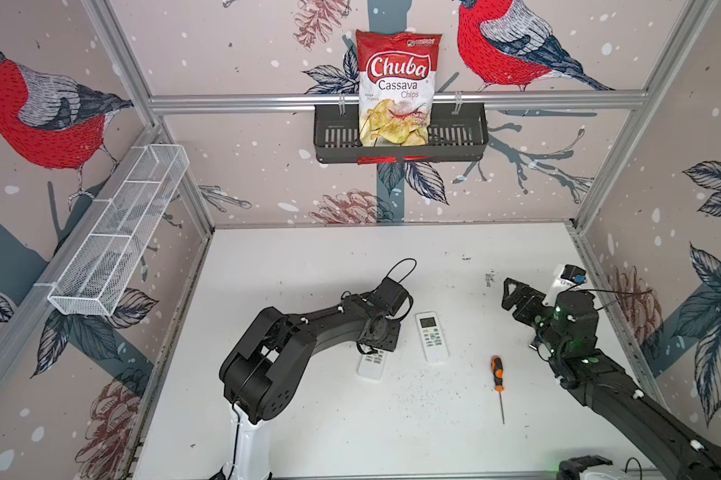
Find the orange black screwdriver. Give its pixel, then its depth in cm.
(496, 365), 91.3 cm
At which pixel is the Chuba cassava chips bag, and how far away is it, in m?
(396, 70), 0.841 m
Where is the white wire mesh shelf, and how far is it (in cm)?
(93, 283), 70.7 cm
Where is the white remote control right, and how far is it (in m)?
(435, 348), 0.949 m
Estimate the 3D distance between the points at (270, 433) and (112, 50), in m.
0.851
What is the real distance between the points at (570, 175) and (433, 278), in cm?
51.0
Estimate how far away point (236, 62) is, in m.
0.905
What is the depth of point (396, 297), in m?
0.804
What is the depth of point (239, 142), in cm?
106.2
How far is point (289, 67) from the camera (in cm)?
91.6
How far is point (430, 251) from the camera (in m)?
1.180
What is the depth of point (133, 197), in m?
0.869
